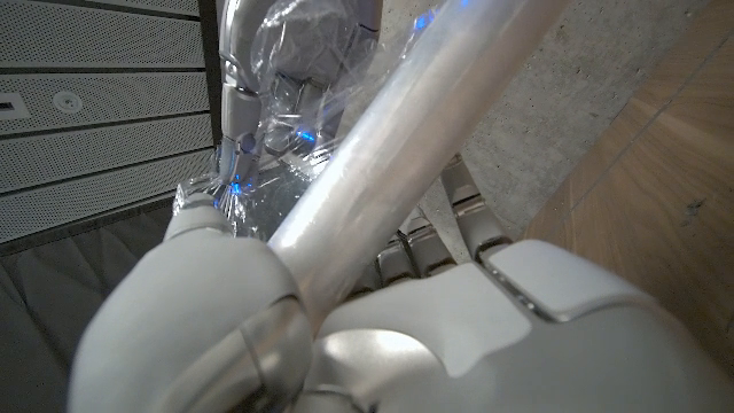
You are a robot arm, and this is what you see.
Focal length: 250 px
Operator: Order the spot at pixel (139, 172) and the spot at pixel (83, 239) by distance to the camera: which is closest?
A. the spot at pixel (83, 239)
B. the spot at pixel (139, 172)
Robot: A
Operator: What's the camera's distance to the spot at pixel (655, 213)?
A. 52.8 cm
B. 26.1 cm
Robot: B
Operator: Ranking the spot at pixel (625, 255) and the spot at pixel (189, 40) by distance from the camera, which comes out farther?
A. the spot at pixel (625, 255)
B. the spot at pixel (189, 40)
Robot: B
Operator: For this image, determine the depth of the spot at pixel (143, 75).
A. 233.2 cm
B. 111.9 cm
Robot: B
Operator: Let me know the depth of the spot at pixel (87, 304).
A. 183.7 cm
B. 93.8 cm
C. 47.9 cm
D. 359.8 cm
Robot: C
